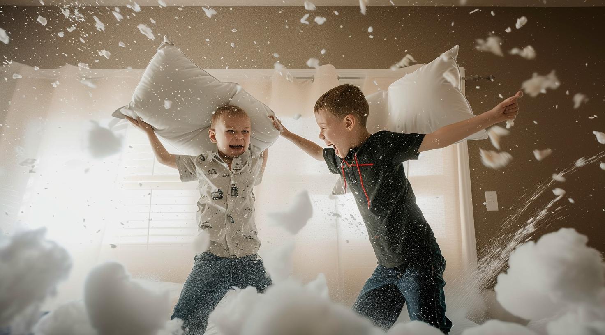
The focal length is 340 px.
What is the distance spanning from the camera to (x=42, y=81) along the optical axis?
64.9 inches

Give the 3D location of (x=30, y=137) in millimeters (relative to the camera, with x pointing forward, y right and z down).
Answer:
(1634, -1320, -144)

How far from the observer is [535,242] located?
1.53m

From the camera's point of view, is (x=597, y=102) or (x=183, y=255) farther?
(x=597, y=102)

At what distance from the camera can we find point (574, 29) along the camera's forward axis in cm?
170

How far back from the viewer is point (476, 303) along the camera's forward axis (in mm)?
1266

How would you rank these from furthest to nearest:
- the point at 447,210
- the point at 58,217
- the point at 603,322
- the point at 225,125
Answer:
the point at 447,210 > the point at 58,217 > the point at 225,125 > the point at 603,322

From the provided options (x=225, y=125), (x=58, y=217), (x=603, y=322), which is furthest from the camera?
(x=58, y=217)

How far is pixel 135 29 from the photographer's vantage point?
5.43 ft

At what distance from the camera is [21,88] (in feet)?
5.42

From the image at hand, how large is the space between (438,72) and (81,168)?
4.56ft

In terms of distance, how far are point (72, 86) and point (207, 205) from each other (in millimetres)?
1201

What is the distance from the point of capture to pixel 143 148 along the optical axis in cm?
153

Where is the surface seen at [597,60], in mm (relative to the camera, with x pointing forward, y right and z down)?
(1677, 1469, -533)

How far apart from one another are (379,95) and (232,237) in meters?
0.66

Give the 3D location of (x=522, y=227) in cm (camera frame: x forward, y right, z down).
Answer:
(170, 111, 30)

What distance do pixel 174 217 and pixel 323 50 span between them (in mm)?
1096

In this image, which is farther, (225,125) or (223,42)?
(223,42)

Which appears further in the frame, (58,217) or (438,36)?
(438,36)

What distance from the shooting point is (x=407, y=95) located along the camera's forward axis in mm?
1050

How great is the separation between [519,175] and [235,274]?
1.48m

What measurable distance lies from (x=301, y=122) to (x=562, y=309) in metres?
1.11

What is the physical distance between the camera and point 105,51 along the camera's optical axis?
1.70m
